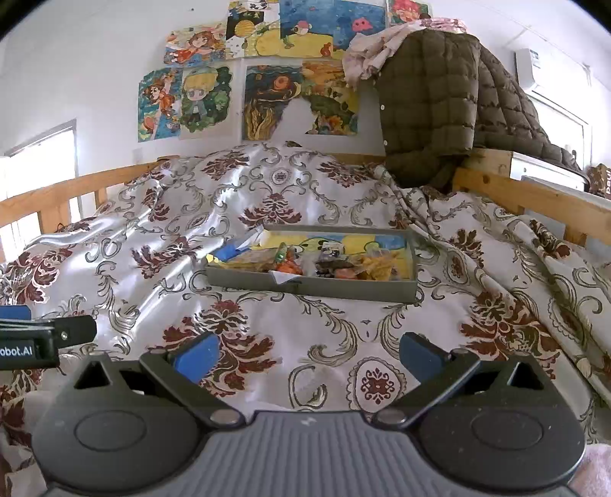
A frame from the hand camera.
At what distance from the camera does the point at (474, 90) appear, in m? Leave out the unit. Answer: 0.61
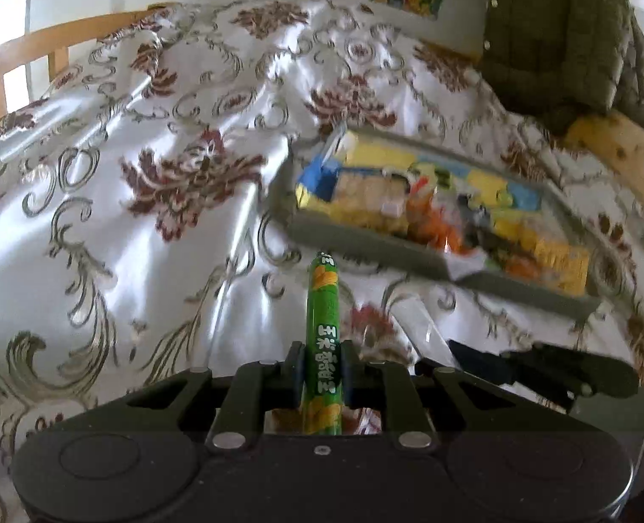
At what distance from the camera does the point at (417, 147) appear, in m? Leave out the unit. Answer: 0.44
